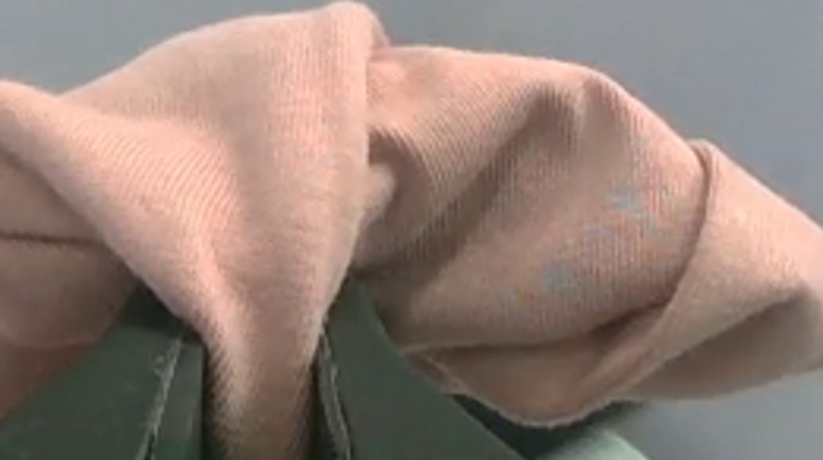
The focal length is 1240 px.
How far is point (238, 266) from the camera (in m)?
0.126
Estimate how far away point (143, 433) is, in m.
0.089
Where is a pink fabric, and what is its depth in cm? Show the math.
Location: (559, 253)
Endpoints: (232, 24), (304, 434)
Apparent size = √((304 − 232)² + (434 − 24)²) = 416 px
True size ≈ 4.7 cm
Distance from the camera = focal length × true size / apparent size = 1240 × 4.7 / 416 = 14.0 cm
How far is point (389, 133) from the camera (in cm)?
13.6
